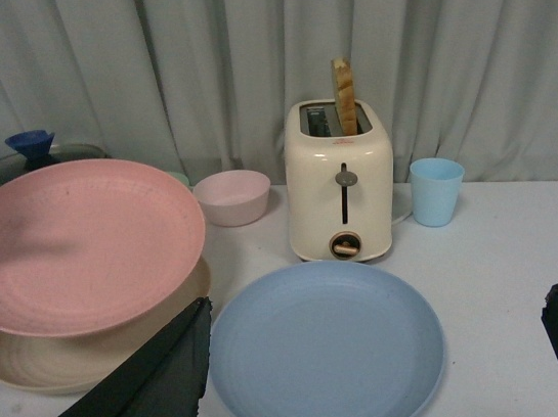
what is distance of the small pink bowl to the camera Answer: I'd say 59.0 cm.
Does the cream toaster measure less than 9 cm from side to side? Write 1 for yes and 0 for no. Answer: 0
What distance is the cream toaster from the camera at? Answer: Its depth is about 44.4 cm.
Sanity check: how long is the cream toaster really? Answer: Looks like 18.9 cm.
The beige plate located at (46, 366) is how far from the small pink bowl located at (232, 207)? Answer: The distance is about 28.5 cm.
